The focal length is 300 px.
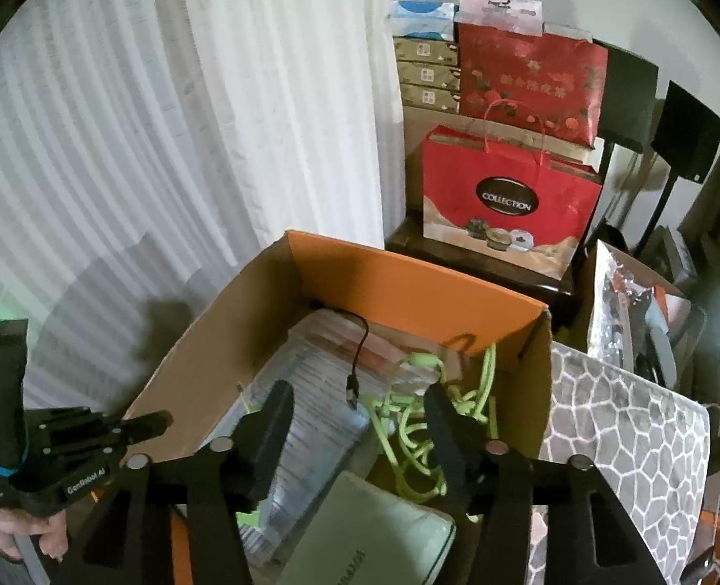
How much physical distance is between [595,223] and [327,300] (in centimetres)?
83.9

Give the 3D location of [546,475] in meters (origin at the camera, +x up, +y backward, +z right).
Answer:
(-0.048, -0.058, 0.050)

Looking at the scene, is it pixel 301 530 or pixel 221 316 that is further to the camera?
pixel 221 316

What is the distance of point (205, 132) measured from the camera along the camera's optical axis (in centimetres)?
25.5

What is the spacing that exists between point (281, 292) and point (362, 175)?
24.5 cm

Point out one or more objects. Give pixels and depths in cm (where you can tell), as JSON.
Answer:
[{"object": "green cable", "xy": [415, 424]}, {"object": "orange box", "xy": [415, 283], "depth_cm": 23.4}]

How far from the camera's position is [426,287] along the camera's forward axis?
231 millimetres

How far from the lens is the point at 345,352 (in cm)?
26.6

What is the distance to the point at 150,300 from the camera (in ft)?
1.232

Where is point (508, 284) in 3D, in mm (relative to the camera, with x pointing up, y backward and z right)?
(20, -565, 305)

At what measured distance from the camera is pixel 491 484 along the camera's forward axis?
5.8 cm

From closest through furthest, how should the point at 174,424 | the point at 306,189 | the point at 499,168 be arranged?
the point at 174,424 → the point at 306,189 → the point at 499,168

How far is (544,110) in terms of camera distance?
385 mm

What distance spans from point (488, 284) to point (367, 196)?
31.5 cm

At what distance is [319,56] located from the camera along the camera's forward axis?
281mm

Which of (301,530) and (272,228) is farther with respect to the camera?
(272,228)

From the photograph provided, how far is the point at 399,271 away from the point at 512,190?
1.169 feet

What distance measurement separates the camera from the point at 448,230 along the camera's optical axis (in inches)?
23.39
